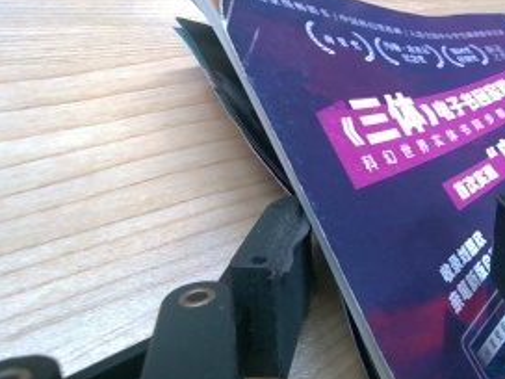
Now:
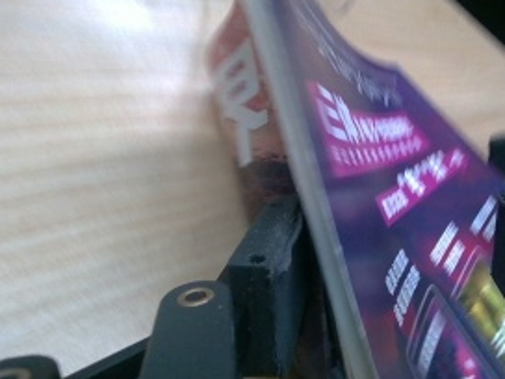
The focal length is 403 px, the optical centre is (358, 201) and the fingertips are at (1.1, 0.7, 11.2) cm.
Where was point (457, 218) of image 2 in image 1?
out of view
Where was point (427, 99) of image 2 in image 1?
out of view
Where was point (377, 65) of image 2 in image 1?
[474, 28]
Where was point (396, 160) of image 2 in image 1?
[489, 130]
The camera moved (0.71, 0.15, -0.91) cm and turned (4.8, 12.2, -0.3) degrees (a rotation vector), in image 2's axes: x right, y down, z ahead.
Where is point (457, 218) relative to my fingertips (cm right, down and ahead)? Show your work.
Same point in image 1: out of view, so can't triangulate
Depth ~ 17.3 cm
Right of the camera = (x - centre x) * depth / focal length = (457 - 358) * 17.3 / 403 = 4.2 cm
Down from the camera = (y - centre y) * depth / focal length = (218 - 201) * 17.3 / 403 = 0.7 cm
Offset = (right, down, depth) - fingertips = (4.2, 0.7, 17.3) - (1.1, 0.7, 11.2) = (3.1, 0.0, 6.1) cm
Is that point where the fingertips would close? no
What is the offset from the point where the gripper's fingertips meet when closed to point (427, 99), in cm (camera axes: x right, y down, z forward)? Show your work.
Same point in image 1: out of view, so can't triangulate
Depth ~ 24.6 cm
Right of the camera = (x - centre x) * depth / focal length = (427 - 358) * 24.6 / 403 = 4.2 cm
Down from the camera = (y - centre y) * depth / focal length = (99 - 201) * 24.6 / 403 = -6.2 cm
Offset = (right, down, depth) - fingertips = (4.2, -6.2, 24.6) - (1.1, 0.7, 11.2) = (3.1, -6.9, 13.4) cm
Is that point where the fingertips would close? no
